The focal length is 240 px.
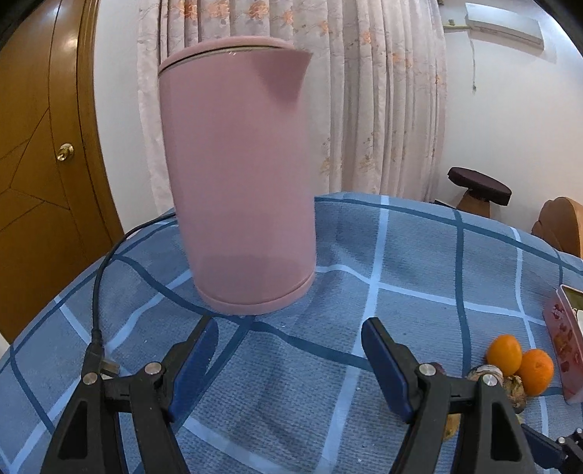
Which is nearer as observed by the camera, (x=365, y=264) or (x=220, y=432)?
(x=220, y=432)

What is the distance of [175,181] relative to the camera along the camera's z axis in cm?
16.5

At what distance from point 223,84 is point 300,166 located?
85 mm

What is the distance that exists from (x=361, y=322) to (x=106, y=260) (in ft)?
1.005

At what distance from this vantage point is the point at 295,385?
5.67 inches

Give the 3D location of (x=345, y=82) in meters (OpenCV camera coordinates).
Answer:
(0.276, -0.801, 1.022)

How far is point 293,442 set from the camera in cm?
10.6

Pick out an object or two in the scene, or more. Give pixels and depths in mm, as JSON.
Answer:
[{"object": "pink kettle", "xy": [236, 177], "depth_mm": 155}]

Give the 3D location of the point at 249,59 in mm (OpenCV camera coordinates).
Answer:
(-25, -111, 115)

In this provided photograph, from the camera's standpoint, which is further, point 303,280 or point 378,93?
point 378,93

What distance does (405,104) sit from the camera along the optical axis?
1.362 m

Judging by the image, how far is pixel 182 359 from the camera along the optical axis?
7.4 centimetres

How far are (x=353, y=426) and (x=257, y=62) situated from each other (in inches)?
9.47

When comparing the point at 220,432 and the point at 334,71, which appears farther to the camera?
the point at 334,71

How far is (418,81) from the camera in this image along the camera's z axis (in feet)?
4.538

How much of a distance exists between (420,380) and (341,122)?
47.26 inches

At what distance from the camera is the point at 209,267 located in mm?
194

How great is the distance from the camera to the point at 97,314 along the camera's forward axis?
16.9 cm
